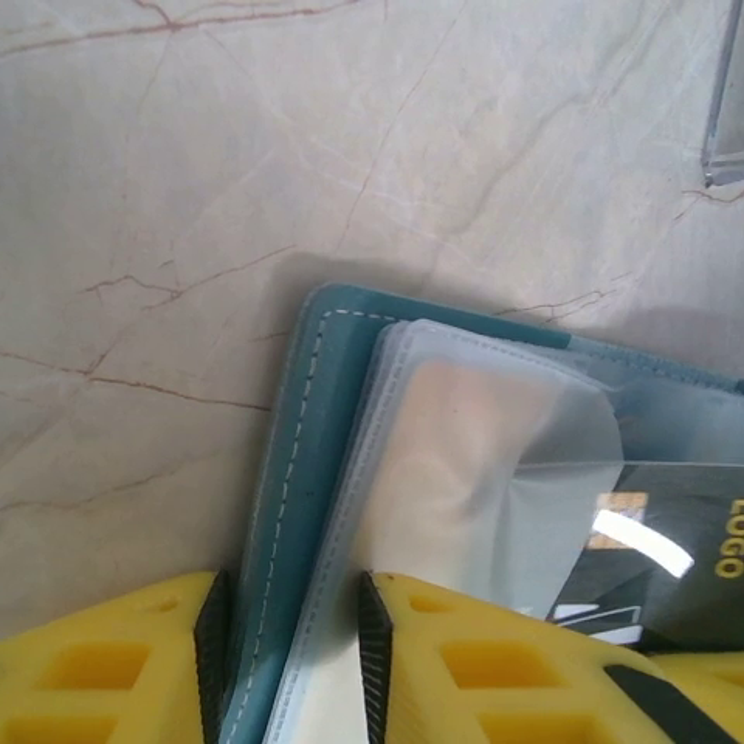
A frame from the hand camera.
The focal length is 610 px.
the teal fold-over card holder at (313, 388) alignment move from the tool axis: 0.3 cm right, then 3.4 cm up
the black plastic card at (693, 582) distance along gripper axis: 1.2 cm
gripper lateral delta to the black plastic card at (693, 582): 7.2 cm right
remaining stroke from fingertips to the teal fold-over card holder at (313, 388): 0.5 cm
